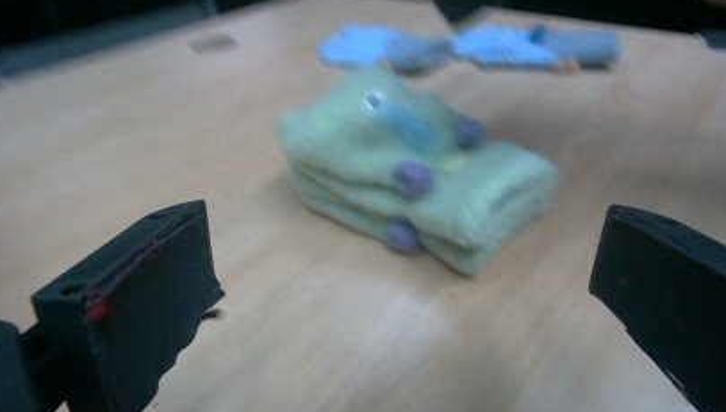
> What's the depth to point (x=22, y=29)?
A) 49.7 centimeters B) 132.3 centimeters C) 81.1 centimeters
B)
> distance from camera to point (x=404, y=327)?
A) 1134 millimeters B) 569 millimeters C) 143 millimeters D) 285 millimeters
C)
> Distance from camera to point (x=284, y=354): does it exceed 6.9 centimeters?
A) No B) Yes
B)
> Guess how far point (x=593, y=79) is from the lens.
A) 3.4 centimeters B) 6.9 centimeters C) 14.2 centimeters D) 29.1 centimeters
D)
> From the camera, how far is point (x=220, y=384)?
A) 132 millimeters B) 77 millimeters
A)
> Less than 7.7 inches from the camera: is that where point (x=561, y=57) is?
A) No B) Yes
A)
